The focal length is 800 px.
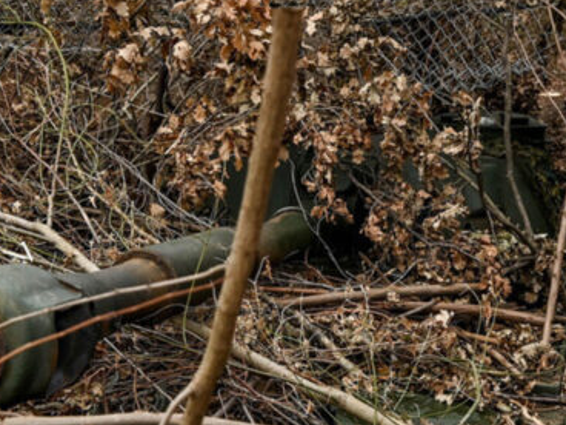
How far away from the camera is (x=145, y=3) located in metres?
4.58

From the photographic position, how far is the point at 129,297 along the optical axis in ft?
7.97

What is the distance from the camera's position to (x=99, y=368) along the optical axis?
346 centimetres

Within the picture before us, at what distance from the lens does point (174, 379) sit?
350 centimetres

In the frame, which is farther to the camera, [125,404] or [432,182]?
[432,182]

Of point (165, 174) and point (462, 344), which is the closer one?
point (462, 344)

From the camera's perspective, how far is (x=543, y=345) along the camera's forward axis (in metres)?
3.83

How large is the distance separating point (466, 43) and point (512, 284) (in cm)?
163

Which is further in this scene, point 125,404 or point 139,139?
point 139,139

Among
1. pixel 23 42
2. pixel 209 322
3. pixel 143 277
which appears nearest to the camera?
pixel 143 277

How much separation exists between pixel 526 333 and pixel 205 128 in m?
2.01

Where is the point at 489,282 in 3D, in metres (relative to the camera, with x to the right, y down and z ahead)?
(1.13, 0.38, 4.34)

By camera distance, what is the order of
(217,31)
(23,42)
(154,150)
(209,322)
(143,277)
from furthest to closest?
(23,42) > (154,150) > (217,31) > (209,322) > (143,277)

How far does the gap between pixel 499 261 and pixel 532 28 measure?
1813 millimetres

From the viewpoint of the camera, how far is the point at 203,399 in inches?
43.7

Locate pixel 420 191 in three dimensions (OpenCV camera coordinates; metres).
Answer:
(0.79, -0.12, 4.55)

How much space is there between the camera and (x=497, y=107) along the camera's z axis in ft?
21.0

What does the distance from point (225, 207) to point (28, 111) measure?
1.36m

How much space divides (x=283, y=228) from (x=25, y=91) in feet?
6.77

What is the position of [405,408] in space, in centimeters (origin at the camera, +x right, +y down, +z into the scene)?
(58, 93, 382)

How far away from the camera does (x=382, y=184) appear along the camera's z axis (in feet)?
15.9

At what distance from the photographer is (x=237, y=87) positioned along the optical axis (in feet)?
13.0

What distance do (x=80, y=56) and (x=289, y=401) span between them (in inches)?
120
